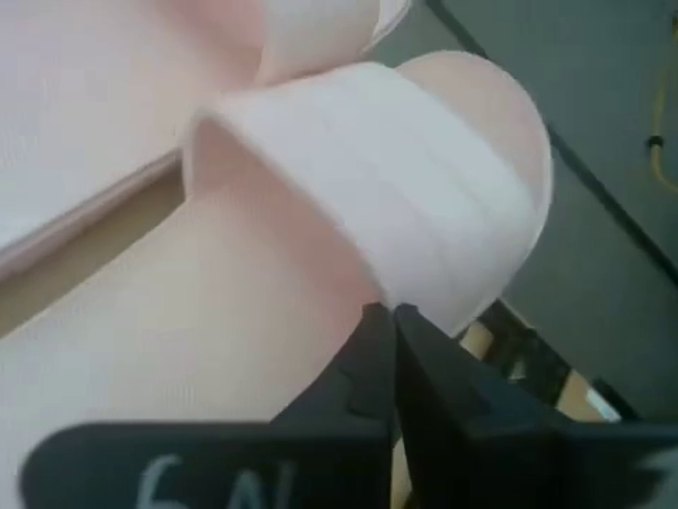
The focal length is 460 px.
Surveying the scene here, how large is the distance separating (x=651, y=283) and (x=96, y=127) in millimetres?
2173

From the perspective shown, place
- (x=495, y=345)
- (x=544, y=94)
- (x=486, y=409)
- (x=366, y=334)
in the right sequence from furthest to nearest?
(x=544, y=94) > (x=495, y=345) > (x=366, y=334) > (x=486, y=409)

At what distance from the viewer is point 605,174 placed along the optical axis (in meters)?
1.871

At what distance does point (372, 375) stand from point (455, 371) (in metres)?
0.013

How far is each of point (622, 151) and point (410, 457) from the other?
7.392 ft

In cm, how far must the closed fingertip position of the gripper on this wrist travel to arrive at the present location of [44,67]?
30.1

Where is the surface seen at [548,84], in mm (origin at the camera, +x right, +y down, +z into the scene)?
(839, -680, 1813)

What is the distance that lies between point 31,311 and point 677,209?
2468 mm

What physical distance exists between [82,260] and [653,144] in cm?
240.5

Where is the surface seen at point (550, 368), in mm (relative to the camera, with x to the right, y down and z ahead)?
(193, 104, 415)

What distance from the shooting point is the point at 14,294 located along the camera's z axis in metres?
0.272

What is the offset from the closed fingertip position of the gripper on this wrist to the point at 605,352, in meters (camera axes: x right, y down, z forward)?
(0.995, 0.354, 1.607)

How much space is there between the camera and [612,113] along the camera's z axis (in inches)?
76.58

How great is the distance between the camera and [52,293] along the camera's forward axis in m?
0.279

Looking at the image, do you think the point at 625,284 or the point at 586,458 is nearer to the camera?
the point at 586,458

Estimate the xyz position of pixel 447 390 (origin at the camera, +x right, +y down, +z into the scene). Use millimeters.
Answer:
(16, 20, 68)

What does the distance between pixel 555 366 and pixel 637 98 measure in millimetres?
2145

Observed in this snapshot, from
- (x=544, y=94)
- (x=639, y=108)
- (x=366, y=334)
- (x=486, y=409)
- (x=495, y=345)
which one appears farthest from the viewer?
(x=639, y=108)

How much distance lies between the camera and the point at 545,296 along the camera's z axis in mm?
1642

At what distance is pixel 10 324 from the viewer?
0.269 metres

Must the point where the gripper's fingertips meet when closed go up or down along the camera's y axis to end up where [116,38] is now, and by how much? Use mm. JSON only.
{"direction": "up", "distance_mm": 160}

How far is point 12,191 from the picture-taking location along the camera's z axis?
0.268 metres

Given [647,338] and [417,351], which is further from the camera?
[647,338]

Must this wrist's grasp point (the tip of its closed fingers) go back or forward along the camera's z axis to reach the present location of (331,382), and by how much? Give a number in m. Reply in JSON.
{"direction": "back", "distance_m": 0.040}

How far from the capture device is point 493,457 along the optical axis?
5.2cm

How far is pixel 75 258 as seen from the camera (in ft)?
0.938

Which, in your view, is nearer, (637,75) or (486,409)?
(486,409)
